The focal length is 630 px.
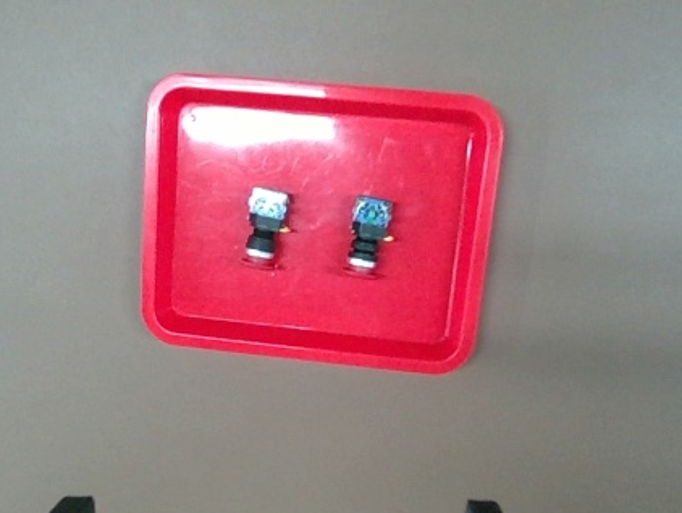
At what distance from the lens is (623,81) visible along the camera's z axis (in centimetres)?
59.3

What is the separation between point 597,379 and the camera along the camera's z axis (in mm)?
634

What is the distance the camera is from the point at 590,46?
0.590 meters

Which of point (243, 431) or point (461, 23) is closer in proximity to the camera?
point (461, 23)

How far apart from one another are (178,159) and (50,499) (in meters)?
0.417

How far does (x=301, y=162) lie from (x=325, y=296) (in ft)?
0.445

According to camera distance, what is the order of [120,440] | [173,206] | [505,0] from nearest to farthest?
[505,0] → [173,206] → [120,440]

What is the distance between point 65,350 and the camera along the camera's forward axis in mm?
663

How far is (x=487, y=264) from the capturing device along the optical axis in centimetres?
62.5

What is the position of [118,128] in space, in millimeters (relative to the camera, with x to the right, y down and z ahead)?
(-222, -127, 626)

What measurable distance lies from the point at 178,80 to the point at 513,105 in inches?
12.31

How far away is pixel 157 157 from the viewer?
59.9 centimetres

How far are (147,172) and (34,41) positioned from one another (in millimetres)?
175

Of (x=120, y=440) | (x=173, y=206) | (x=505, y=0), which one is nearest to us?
(x=505, y=0)

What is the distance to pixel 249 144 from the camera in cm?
62.1

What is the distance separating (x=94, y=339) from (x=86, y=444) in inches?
4.89

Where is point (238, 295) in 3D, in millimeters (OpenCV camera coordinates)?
(-106, 41, 643)

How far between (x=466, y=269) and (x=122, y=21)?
1.340 feet

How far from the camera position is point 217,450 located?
0.669 meters

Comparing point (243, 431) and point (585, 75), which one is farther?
point (243, 431)

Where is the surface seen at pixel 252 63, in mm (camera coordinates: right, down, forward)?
(-85, -183, 610)

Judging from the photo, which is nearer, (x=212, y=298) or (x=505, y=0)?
(x=505, y=0)

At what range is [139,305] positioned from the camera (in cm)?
65.1
